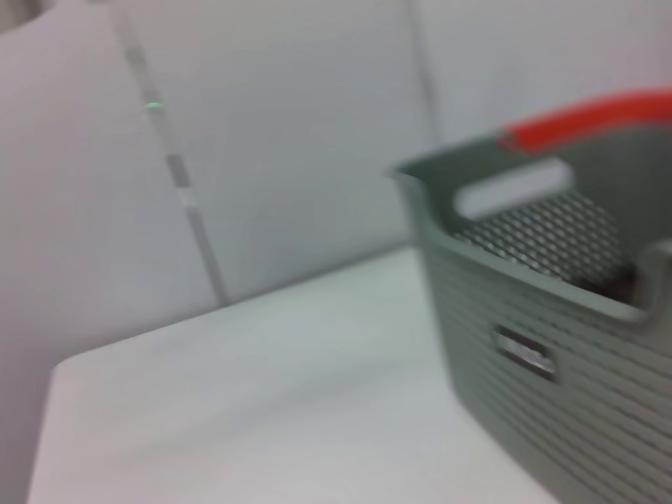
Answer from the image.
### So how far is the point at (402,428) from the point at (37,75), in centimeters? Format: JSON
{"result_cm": 58.2}

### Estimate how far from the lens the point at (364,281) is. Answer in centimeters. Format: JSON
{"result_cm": 84.3}

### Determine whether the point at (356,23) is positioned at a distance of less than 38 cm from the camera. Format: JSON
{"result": false}

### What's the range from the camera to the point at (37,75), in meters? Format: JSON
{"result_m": 0.748}

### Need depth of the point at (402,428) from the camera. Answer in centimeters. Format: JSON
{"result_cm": 52.0}

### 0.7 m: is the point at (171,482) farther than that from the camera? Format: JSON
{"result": false}

